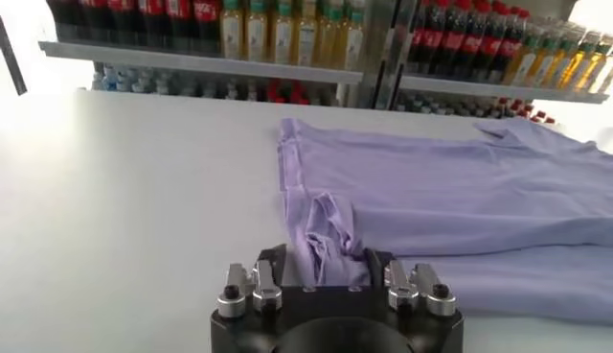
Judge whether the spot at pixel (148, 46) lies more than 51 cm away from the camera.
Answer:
Yes.
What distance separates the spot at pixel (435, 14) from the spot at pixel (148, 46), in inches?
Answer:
30.9
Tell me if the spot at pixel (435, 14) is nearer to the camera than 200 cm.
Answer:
Yes.
